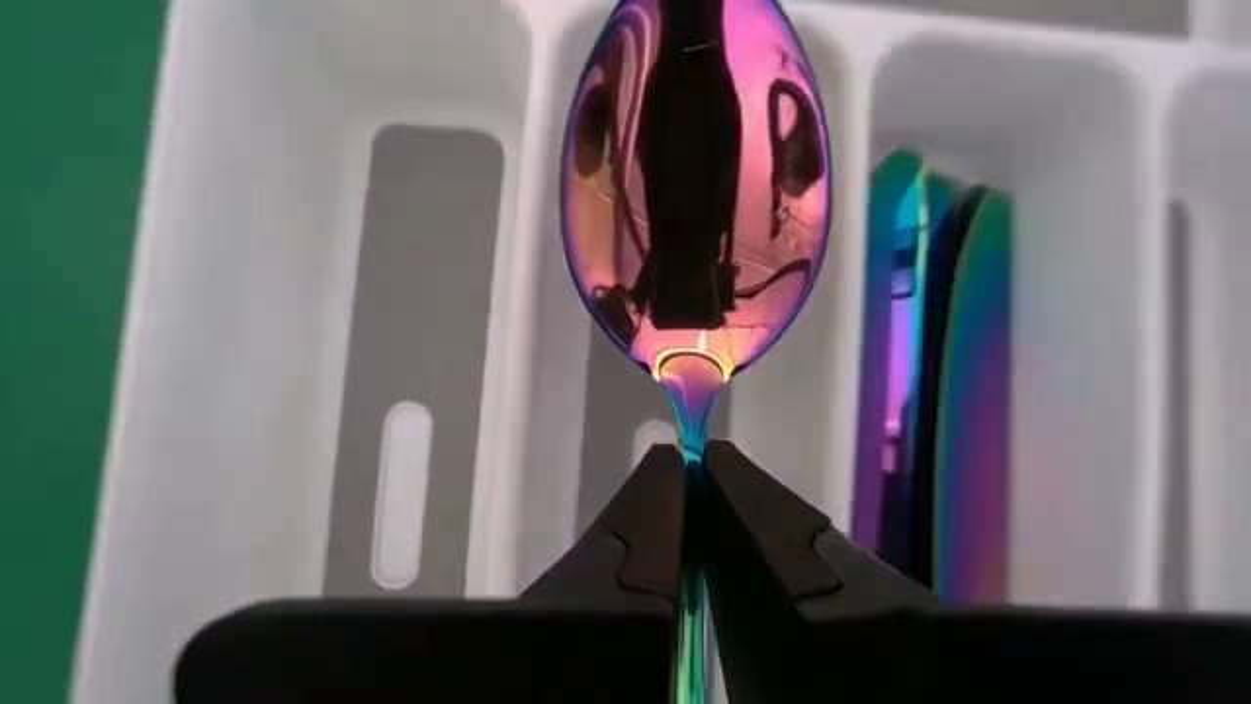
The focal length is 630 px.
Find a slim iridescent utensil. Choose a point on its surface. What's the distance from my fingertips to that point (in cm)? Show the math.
Where the fingertips would meet: pixel (686, 463), depth ≈ 10.9 cm
Slim iridescent utensil: pixel (696, 143), depth ≈ 8.5 cm
Ahead = object depth - fingertip depth = 8.5 - 10.9 = -2.4 cm
Right of the fingertips ≈ -0.1 cm
Down from the fingertips ≈ -4.7 cm
Total distance = √(ahead² + right² + down²) = √((-2.4)² + (-0.1)² + (-4.7)²) = 5.3 cm
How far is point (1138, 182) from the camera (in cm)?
12.2
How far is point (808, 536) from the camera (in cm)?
7.0
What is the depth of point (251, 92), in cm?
11.6
